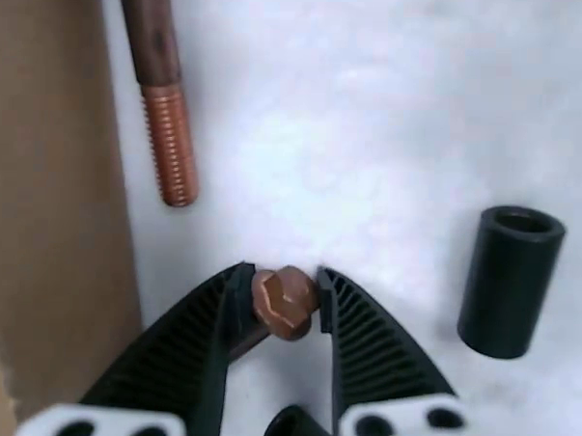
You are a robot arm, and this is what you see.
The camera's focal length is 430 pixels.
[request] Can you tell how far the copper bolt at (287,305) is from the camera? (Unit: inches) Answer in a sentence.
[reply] Along the camera's viewing axis, the copper bolt at (287,305) is 4.7in out.
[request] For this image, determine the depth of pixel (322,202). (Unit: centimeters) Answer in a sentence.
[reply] From where the picture was taken, pixel (322,202) is about 12.4cm away.
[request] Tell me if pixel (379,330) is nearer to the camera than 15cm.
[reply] Yes
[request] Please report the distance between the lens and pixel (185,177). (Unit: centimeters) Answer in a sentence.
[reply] The camera sees pixel (185,177) at a depth of 11.9cm.
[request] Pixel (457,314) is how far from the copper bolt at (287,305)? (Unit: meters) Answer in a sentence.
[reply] A straight line from the copper bolt at (287,305) to pixel (457,314) would be 0.053m long.
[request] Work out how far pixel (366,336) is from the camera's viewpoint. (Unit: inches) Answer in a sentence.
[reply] Pixel (366,336) is at a depth of 4.0in.
